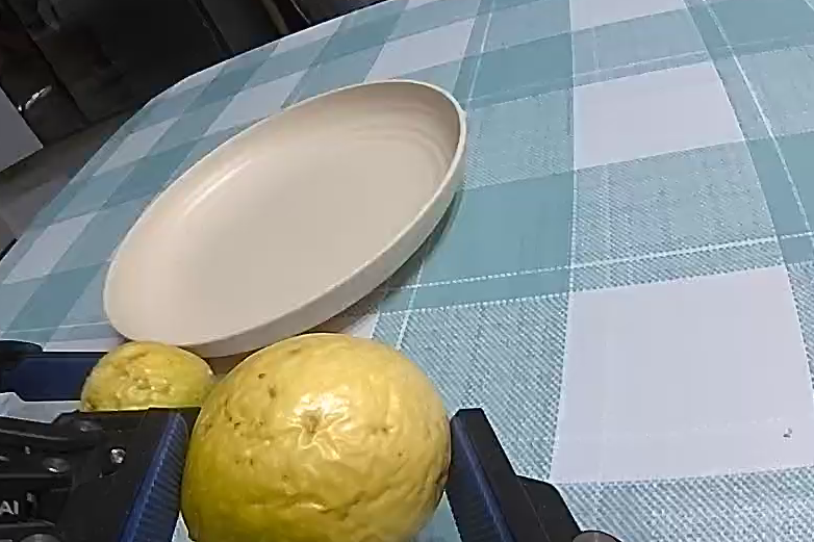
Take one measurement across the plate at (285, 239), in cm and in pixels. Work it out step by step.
Actual span ≈ 19.1 cm
Opposite edges: (124, 337), (459, 106)
Span in pixels = sqrt((459 - 124)^2 + (337 - 106)^2) = 407 px
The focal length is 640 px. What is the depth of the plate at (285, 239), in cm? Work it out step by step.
Distance = focal length * actual span / span in pixels = 640 * 19.1 / 407 = 30.0 cm
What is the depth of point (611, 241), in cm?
21.4
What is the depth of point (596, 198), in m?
0.234
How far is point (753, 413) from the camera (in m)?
0.140
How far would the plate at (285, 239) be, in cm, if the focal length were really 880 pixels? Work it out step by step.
Distance = focal length * actual span / span in pixels = 880 * 19.1 / 407 = 41.3 cm
